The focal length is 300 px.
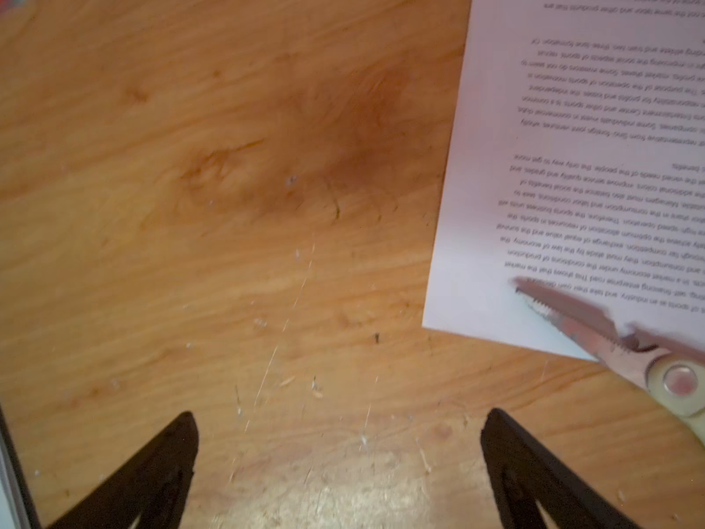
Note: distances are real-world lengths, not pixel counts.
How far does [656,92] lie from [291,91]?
20.9 centimetres

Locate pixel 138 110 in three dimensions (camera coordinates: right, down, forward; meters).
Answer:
(-0.145, -0.097, 0.193)

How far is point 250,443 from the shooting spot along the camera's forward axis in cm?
18.8

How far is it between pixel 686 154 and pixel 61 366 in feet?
1.323

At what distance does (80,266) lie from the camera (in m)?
0.197

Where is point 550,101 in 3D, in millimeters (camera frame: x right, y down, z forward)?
(114, -88, 173)

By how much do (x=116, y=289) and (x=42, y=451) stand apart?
11.9 centimetres

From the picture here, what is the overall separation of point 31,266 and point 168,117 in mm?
139

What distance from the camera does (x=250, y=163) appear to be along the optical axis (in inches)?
7.36

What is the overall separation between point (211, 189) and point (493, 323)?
0.191 meters

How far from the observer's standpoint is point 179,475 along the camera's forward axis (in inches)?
3.30

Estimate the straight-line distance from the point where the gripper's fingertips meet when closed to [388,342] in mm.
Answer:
89

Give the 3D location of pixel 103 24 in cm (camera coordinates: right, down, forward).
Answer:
(-17.2, -15.5, 19.4)

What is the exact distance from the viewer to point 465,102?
17.6 centimetres

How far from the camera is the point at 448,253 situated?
0.582 feet

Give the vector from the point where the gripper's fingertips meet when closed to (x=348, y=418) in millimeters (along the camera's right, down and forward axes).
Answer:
(1, 40, 88)

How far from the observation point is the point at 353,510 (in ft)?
0.601

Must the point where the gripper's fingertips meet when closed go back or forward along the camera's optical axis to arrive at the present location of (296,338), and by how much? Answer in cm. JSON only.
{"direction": "forward", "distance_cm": 9.0}

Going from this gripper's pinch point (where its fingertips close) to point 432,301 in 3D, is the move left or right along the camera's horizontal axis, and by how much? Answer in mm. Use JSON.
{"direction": "right", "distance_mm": 51}

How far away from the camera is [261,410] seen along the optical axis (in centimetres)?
18.7

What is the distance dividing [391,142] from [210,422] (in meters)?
0.201

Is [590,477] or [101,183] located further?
[101,183]

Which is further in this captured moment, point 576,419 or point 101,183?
point 101,183

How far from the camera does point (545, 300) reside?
0.173 meters

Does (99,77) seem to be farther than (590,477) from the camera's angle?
Yes
